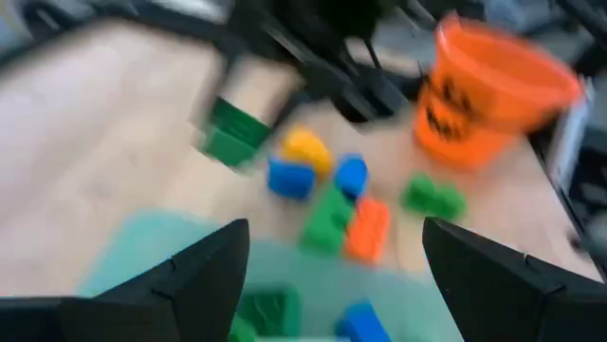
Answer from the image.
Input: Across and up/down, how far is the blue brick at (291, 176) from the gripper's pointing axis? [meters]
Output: 0.025 m left, 0.049 m down.
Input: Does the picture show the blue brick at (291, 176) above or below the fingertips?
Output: Above.
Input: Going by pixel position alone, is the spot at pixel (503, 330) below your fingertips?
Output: Yes.
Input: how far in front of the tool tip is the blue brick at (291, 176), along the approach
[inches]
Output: 7.3 in.
